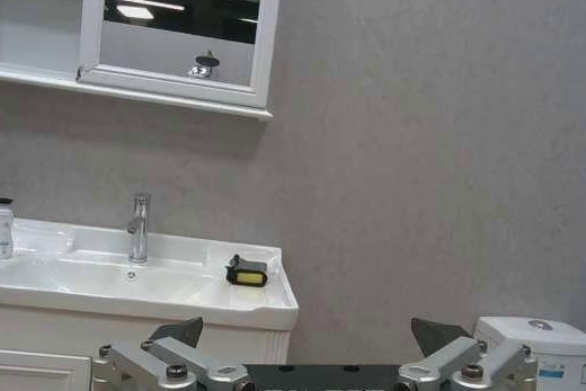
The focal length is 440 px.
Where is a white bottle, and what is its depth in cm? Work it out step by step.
Position in the image: (2, 243)
Opposite edges: (2, 198), (2, 258)
Size in the image = 258 − 198 = 60 px
True size ≈ 14.5 cm
Depth = focal length × true size ÷ size in the image = 440 × 14.5 ÷ 60 = 106.3 cm
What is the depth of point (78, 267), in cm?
111.6
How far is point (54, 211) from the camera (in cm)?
120.5
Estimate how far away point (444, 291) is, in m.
1.370
